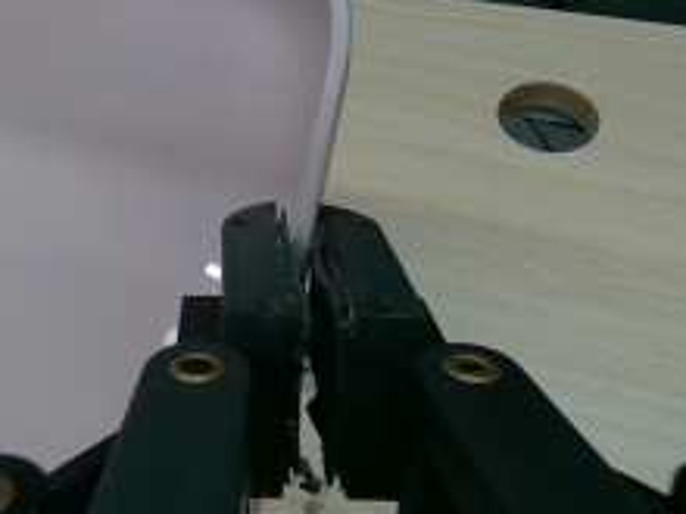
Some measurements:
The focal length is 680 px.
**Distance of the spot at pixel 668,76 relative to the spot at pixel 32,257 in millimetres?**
345 millimeters

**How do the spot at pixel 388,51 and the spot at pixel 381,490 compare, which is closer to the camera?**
the spot at pixel 381,490

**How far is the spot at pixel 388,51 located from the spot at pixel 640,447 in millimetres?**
239 millimeters

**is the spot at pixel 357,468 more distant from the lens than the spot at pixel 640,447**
no

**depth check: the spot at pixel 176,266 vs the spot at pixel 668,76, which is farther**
the spot at pixel 668,76

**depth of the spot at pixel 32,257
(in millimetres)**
164 millimeters

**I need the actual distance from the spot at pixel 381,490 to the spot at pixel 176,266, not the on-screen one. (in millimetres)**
85 millimeters

